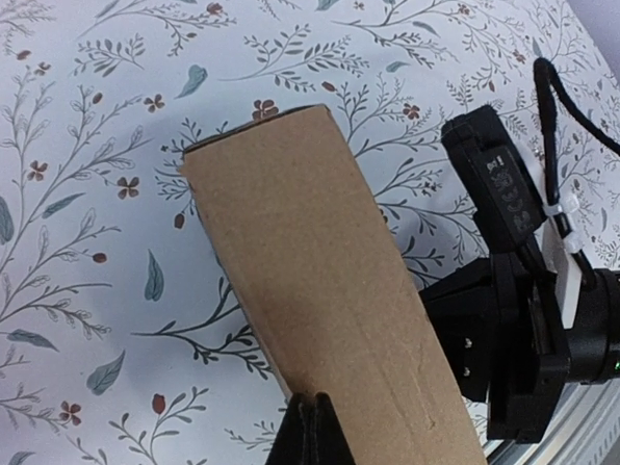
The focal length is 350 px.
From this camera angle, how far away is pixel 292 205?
0.334 ft

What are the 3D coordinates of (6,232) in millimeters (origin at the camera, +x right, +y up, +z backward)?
(-177, -1, -155)

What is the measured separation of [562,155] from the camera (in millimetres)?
280

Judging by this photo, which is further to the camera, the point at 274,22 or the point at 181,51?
the point at 274,22

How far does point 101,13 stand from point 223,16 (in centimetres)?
9.2

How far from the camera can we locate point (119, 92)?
186 millimetres

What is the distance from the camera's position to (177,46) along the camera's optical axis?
0.200 meters

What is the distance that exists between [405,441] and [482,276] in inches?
3.60

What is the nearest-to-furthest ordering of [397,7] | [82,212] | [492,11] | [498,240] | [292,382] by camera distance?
[292,382]
[498,240]
[82,212]
[397,7]
[492,11]

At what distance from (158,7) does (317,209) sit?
0.212 m

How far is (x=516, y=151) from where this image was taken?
0.111 metres

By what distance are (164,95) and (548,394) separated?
250 mm

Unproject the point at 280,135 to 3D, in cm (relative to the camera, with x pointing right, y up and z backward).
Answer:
(-0.9, 2.9, -10.4)

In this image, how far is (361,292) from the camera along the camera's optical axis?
0.102 metres

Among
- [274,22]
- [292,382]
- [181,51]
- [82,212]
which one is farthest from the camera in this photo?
[274,22]

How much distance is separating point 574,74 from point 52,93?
1.722 feet

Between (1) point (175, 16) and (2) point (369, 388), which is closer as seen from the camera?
(2) point (369, 388)

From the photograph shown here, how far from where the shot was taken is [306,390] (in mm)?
96

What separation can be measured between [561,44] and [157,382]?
539 mm

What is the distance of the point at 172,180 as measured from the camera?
0.186 meters

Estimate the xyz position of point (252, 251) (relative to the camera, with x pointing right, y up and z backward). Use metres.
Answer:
(-0.016, -0.005, -0.099)

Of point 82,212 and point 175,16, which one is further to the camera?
point 175,16

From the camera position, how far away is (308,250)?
0.332ft
